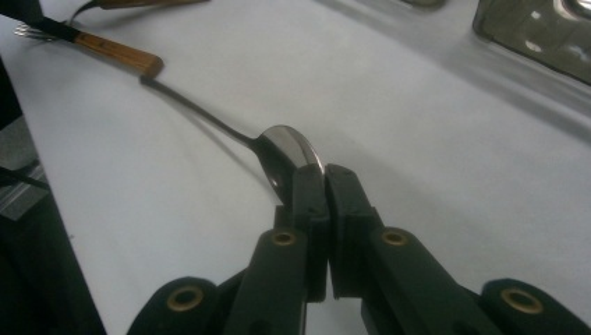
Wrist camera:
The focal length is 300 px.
Is the distance from the camera to the spot at [462, 212] greater than the distance to the spot at [467, 30]? Return a boolean.
False
What's the range from the camera to the spot at [264, 170]? Report lengths in centimeters. Tell me briefly.
Roughly 16.0 centimetres from the viewpoint.
What's the distance between the spot at [467, 30] and the spot at [462, 212]? Report lengths in centimeters. Tell me briefly.
Looks like 10.4 centimetres.
What distance is the spot at [197, 246] from the camera at? Report lengths in centimeters. Answer in a sentence.
The camera is 15.4 centimetres from the spot at [197, 246].
Need depth of the spot at [202, 97] from the camera. Report lengths in centimeters. Tell me briefly.
Somewhere near 19.8 centimetres.
Can you tell if the spot at [257, 41] is more than 30 centimetres away from the camera? Return a boolean.
False
